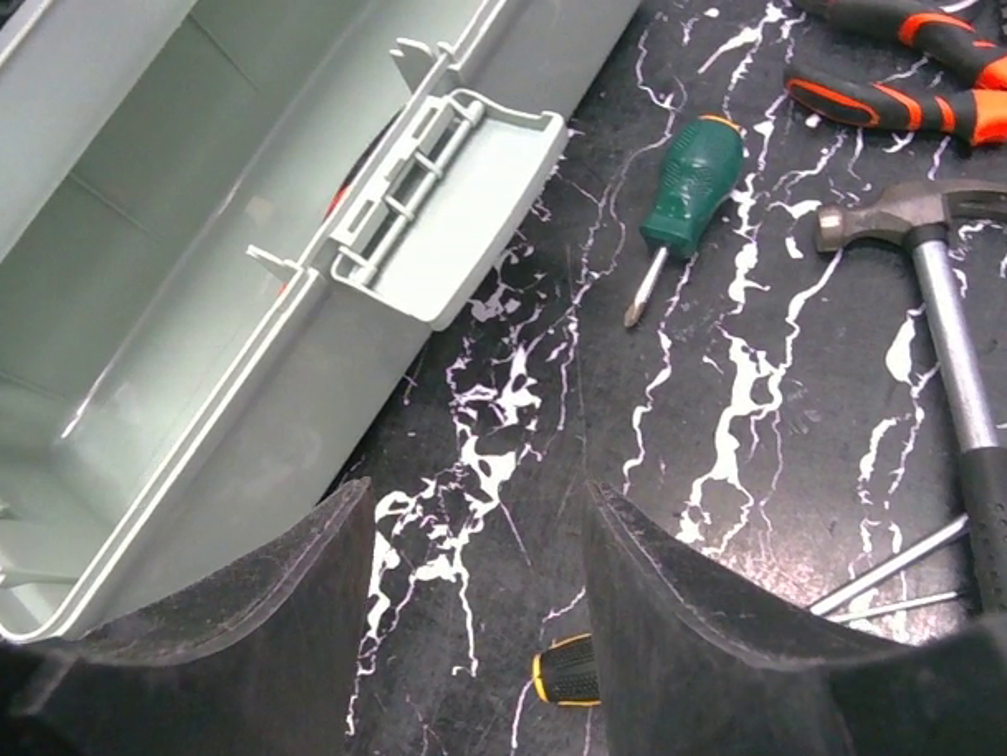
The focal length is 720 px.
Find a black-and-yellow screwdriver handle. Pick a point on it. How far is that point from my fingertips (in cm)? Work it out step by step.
Where the fingertips would meet: pixel (474, 496), depth ≈ 14.9 cm
Black-and-yellow screwdriver handle: pixel (563, 670), depth ≈ 25.9 cm
Forward = object depth − fingertip depth = 25.9 − 14.9 = 11.0 cm
Right of the fingertips ≈ 3.0 cm
Down from the fingertips ≈ 7.7 cm
Distance = √(forward² + right² + down²) = √(11.0² + 3.0² + 7.7²) = 13.8 cm
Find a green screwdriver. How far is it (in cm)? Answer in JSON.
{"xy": [683, 189], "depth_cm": 31.0}
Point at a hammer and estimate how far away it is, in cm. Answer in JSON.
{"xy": [964, 366], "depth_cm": 25.3}
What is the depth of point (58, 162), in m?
0.303
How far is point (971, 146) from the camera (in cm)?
29.9
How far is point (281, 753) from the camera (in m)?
0.081
